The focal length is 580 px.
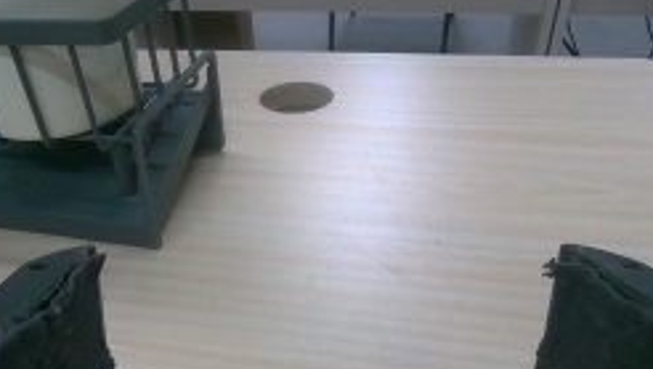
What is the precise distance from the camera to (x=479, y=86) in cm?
41.2

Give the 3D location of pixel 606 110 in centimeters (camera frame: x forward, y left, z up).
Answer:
(37.6, -17.1, 4.5)

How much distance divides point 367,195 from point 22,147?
0.181 metres

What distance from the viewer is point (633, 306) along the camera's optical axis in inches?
3.17

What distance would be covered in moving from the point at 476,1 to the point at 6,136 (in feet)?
4.890

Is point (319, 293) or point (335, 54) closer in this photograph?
point (319, 293)

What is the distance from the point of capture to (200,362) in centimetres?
20.4

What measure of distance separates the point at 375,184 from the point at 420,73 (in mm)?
155

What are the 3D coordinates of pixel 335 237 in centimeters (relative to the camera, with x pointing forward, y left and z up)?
(26.8, -0.4, -2.5)

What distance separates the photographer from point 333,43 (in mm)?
2316

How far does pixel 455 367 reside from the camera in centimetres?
20.4

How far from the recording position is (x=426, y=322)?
22.3 centimetres

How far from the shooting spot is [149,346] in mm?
211

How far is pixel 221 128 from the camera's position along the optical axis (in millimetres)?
331

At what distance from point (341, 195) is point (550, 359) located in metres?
0.204

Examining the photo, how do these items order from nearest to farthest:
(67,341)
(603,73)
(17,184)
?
(67,341) → (17,184) → (603,73)

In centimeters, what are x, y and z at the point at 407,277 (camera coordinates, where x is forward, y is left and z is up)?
(24.4, -3.4, -3.9)

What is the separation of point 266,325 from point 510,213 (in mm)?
134

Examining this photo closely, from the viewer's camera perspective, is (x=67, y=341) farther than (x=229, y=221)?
No

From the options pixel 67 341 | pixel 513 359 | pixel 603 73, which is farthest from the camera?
pixel 603 73

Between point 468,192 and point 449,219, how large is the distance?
1.03 inches

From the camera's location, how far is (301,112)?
38.0 cm

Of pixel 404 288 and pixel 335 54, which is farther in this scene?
pixel 335 54
